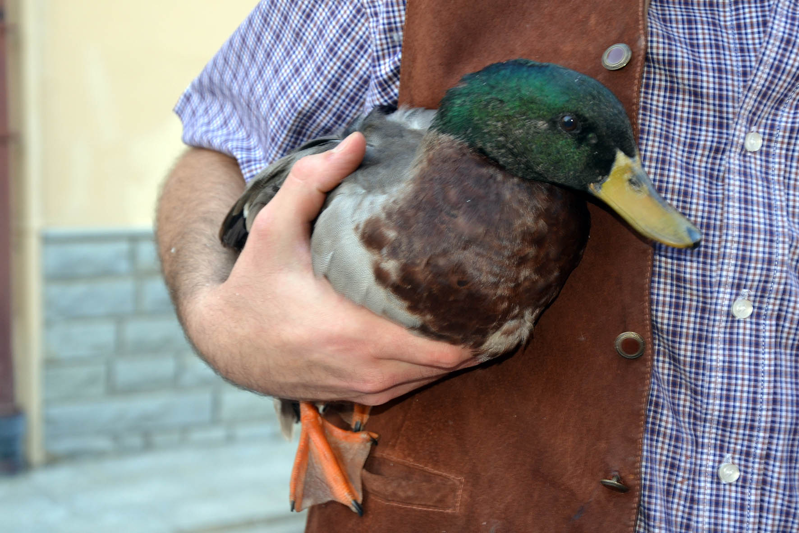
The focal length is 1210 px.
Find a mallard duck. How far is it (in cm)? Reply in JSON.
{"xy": [464, 223], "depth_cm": 60.5}
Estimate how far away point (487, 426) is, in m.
0.667
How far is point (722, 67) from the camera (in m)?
0.620
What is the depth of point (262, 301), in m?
0.666
